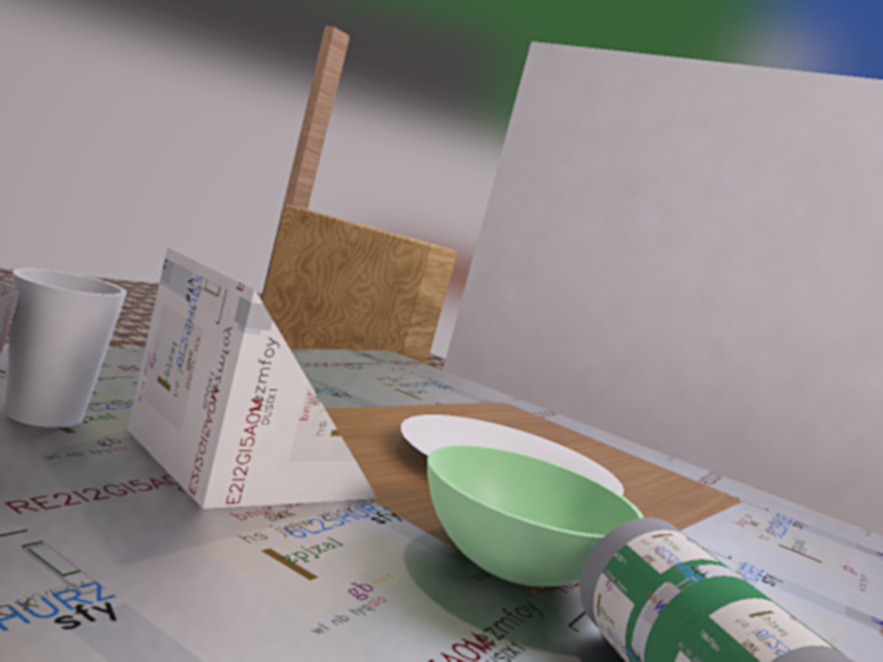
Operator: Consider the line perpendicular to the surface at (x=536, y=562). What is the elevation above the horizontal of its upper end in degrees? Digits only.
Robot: 31
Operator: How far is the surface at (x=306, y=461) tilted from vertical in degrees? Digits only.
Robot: 0
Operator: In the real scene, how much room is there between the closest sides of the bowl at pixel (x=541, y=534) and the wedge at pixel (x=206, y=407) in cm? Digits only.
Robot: 5
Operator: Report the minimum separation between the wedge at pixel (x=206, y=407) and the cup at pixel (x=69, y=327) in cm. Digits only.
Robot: 2
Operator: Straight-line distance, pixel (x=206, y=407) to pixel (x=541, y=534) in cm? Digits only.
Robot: 20
